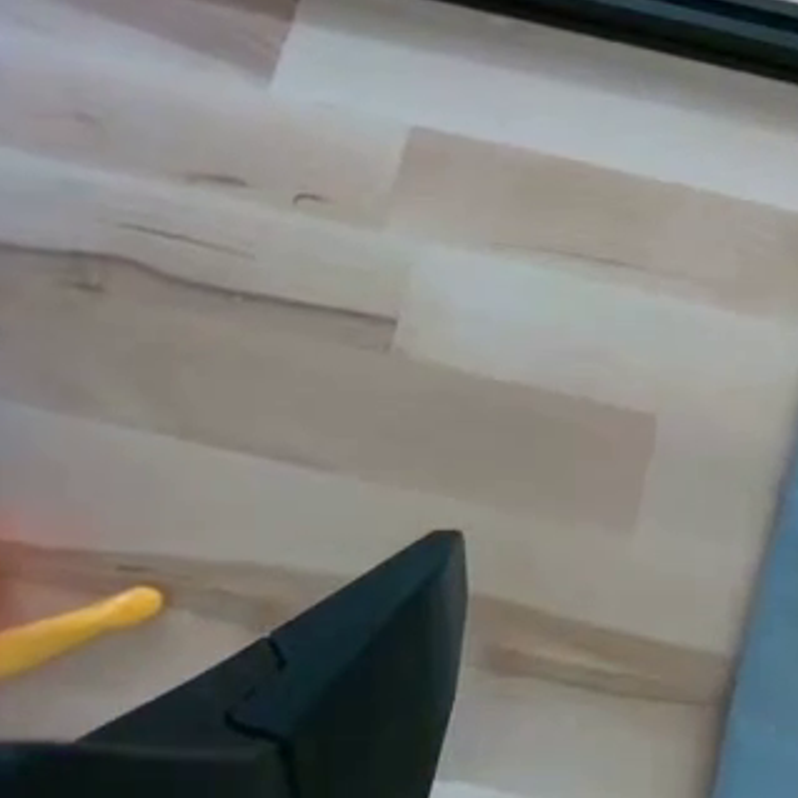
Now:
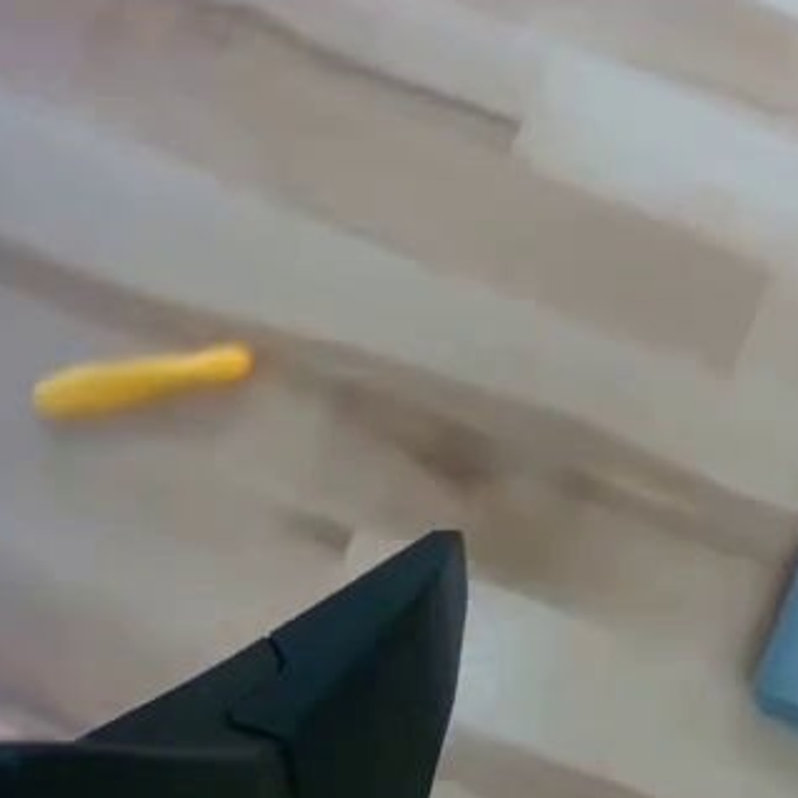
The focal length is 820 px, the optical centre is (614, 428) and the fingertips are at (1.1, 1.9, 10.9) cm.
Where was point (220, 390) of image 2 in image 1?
[134, 631]
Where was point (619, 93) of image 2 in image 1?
[486, 276]
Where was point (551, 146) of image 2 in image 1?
[429, 336]
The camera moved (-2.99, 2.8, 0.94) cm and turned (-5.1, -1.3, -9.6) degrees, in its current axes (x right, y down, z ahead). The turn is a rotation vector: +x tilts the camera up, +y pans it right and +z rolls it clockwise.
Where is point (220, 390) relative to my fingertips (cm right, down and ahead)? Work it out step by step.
Match in image 1: (134, 631)
Lens distortion: small
With the camera's turn undone = (134, 631) rotated by (5.1, 1.3, 9.6) degrees = (145, 475)
Parallax in y = 475 - 390 = 85 px
Pixels from centre = 475 - 428 = 47 px
Depth = (focal length · move down - pixels from centre · move ahead) / parallax = (820 · 2.8 - 47 · 0.94) / 85 = (2296 - 44.18) / 85 = 2251.82 / 85 = 26.5 cm
Right of the camera = (x - centre x) · depth / focal length = (220 - 614) · 26.5 / 820 = -12.7 cm
Down from the camera = (y - centre y) · depth / focal length = (390 - 428) · 26.5 / 820 = -1.2 cm
Offset = (right, down, depth) - fingertips = (-12.7, -1.2, 26.5) - (1.1, 1.9, 10.9) = (-13.8, -3.1, 15.6) cm
Between the fingers? no
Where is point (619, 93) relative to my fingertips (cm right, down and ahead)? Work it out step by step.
Match in image 1: (486, 276)
Lens distortion: small
With the camera's turn undone = (486, 276) rotated by (5.1, 1.3, 9.6) degrees = (536, 182)
Parallax in y = 182 - 93 = 89 px
Pixels from centre = 182 - 428 = -246 px
Depth = (focal length · move down - pixels from centre · move ahead) / parallax = (820 · 2.8 - (-246) · 0.94) / 89 = (2296 - (-231.24)) / 89 = 2527.24 / 89 = 28.4 cm
Right of the camera = (x - centre x) · depth / focal length = (619 - 614) · 28.4 / 820 = 0.2 cm
Down from the camera = (y - centre y) · depth / focal length = (93 - 428) · 28.4 / 820 = -11.6 cm
Offset = (right, down, depth) - fingertips = (0.2, -11.6, 28.4) - (1.1, 1.9, 10.9) = (-0.9, -13.5, 17.5) cm
Between the fingers? no
